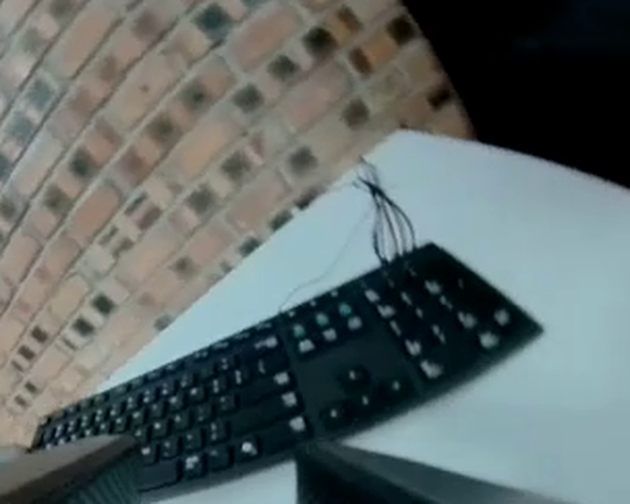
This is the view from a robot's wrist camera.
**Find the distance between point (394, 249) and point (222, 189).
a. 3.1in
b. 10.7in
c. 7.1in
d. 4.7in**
b

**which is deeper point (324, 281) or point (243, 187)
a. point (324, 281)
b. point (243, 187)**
b

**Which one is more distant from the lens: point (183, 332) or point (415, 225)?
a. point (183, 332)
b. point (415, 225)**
a

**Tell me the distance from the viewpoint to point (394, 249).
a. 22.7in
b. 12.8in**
b

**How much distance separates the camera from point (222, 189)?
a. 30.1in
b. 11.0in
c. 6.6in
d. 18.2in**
d

